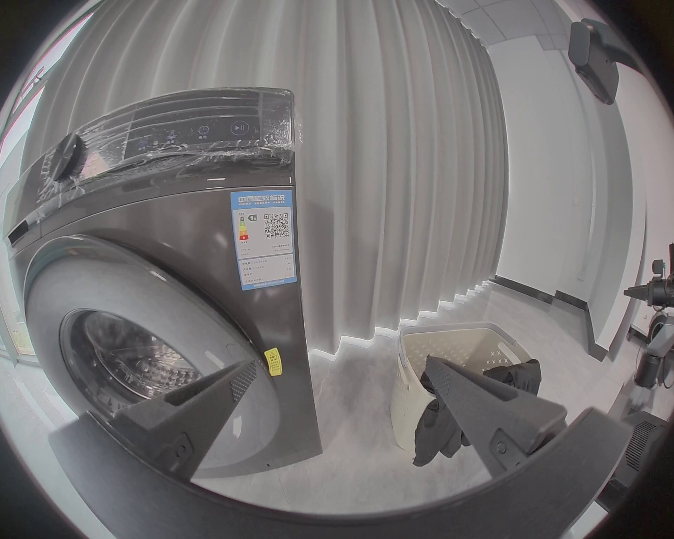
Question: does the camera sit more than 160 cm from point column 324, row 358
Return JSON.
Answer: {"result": false}

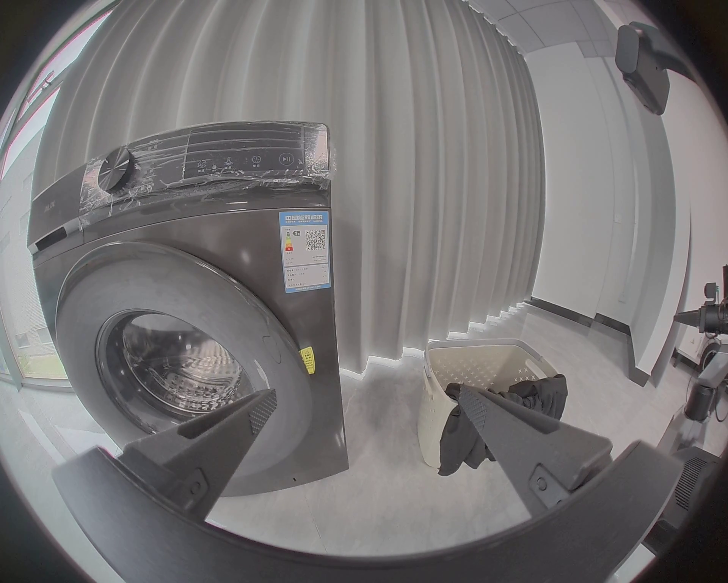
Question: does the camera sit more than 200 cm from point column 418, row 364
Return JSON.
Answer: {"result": false}

